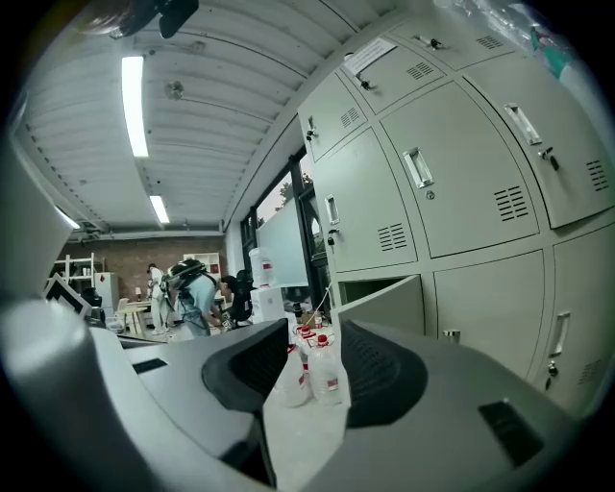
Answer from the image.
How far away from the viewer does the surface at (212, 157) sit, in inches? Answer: Somewhere near 73.9 inches.
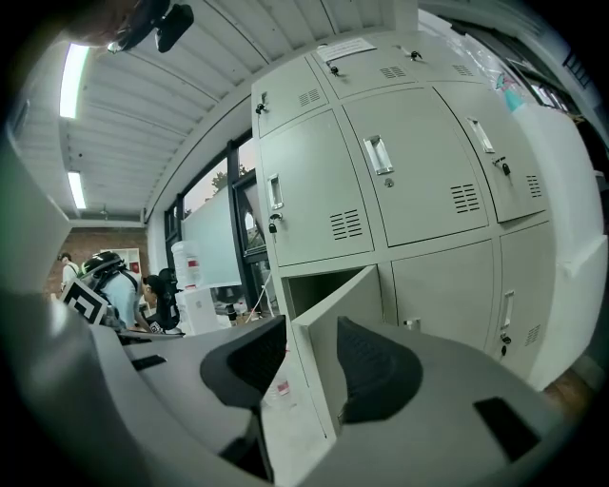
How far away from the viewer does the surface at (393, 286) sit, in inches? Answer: Somewhere near 11.5 inches.
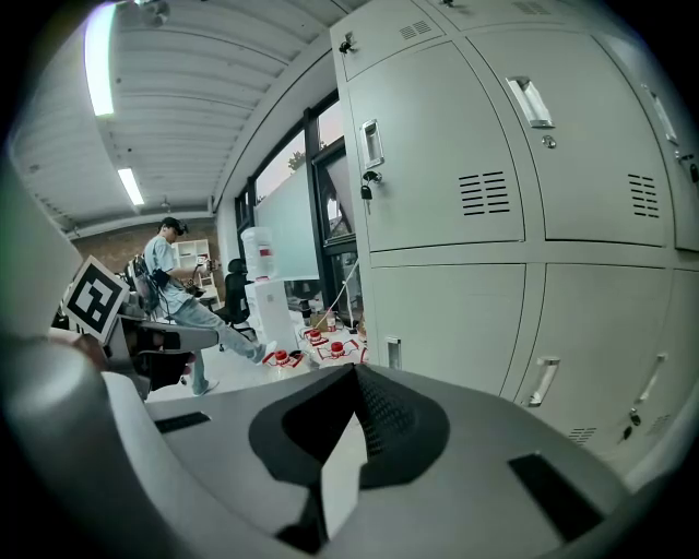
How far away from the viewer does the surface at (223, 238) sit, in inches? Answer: Somewhere near 119.0 inches.
